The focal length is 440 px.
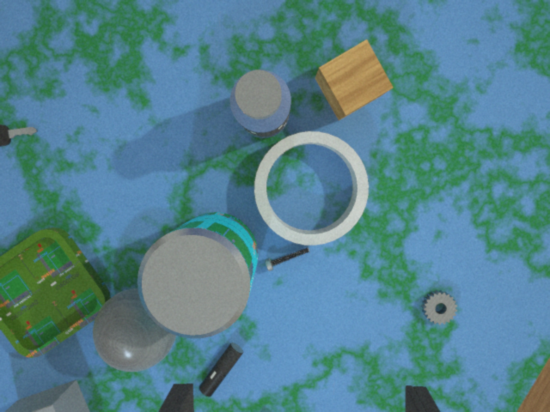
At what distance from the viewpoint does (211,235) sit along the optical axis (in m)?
0.285

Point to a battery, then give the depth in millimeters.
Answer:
[221, 369], 390 millimeters

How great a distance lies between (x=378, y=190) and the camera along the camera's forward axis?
389 millimetres

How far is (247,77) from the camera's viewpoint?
284 mm

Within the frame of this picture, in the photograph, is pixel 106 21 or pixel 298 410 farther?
pixel 298 410

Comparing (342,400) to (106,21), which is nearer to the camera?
(106,21)

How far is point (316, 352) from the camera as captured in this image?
0.403 m

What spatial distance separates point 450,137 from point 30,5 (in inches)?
14.89

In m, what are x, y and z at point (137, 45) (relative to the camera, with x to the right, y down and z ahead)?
(-0.118, -0.138, 0.381)

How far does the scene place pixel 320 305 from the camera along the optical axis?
1.308 feet

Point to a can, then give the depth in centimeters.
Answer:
[199,275], 28.5 centimeters

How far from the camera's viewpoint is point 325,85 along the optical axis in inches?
13.99

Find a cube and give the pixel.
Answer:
(352, 80)

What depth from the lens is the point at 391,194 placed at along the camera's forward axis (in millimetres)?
389

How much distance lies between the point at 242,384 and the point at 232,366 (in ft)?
0.083

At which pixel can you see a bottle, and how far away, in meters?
[261, 103], 0.286 meters

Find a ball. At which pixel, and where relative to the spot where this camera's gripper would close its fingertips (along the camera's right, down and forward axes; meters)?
(129, 334), offset (-0.117, 0.039, 0.208)

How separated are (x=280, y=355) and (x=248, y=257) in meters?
0.139

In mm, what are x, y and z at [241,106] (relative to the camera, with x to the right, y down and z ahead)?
(-21, -65, 286)

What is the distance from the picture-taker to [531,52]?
0.377 m

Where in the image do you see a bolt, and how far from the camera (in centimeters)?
[284,258], 38.8 centimeters

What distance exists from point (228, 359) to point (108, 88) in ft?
0.846
